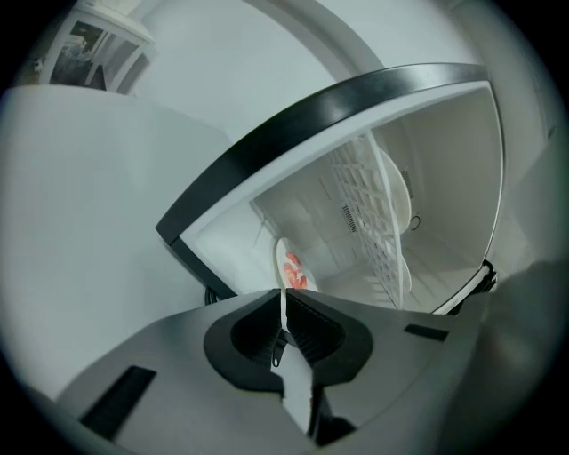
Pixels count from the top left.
<question>Which has the lower depth value, point column 188, row 230 or point column 288, row 140? Tell me briefly.</question>
<answer>Closer: point column 288, row 140</answer>
<question>Which of point column 208, row 259 and point column 332, row 215 is at the greater distance from the camera? Tell me briefly.</question>
<answer>Point column 332, row 215, by depth.</answer>
<question>What is the Euclidean distance between point column 259, row 171 and point column 332, row 215? Answer in mm. Tell me briefly.</question>
<answer>Somewhere around 262 mm.</answer>
<question>Tell me the distance from the viewpoint to point column 259, row 171. Answer in mm. Answer in a sentence.</question>
<answer>I'd say 76 mm.</answer>
<question>How far does point column 288, row 140 sit from point column 372, row 251? Answer in mm. Answer in a sentence.</question>
<answer>It's about 295 mm.</answer>
<question>hey which is further back, point column 214, row 275 or point column 372, row 251
Answer in a sentence.</question>
<answer>Point column 372, row 251, it's more distant.</answer>
